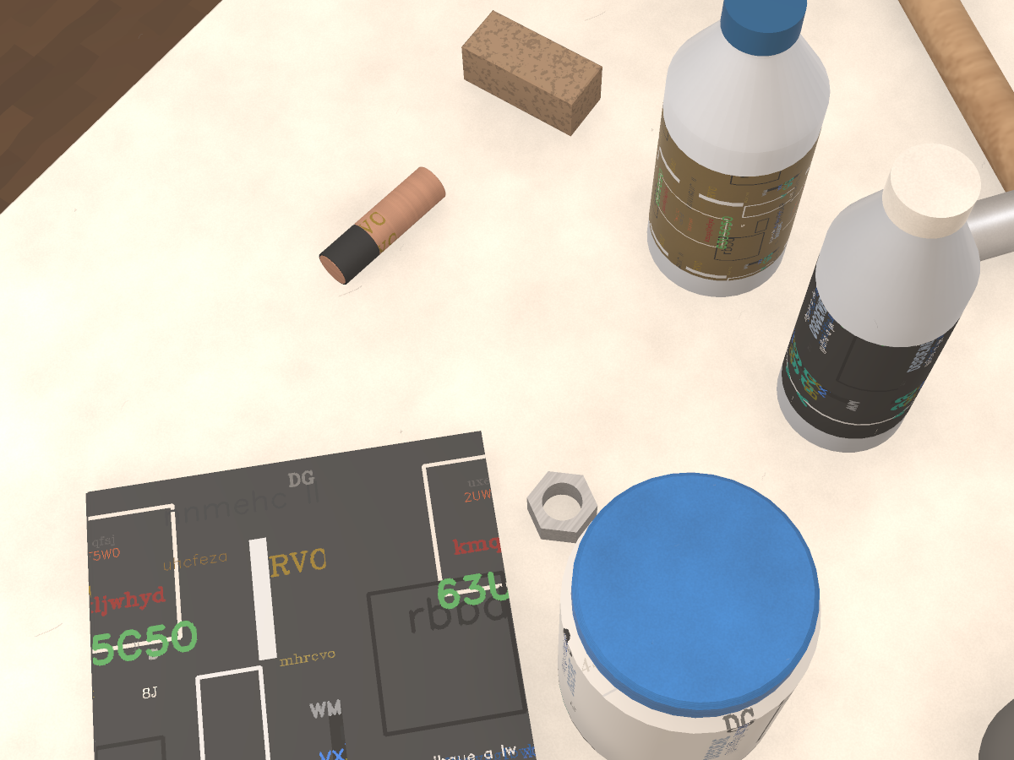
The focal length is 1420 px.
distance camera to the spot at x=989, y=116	66.2 centimetres
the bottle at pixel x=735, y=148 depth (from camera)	54.7 centimetres
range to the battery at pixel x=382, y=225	64.9 centimetres
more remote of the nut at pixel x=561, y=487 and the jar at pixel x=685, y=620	the nut
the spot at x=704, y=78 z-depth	54.2 centimetres
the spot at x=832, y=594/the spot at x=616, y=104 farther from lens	the spot at x=616, y=104
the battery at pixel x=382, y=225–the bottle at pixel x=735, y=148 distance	17.8 centimetres
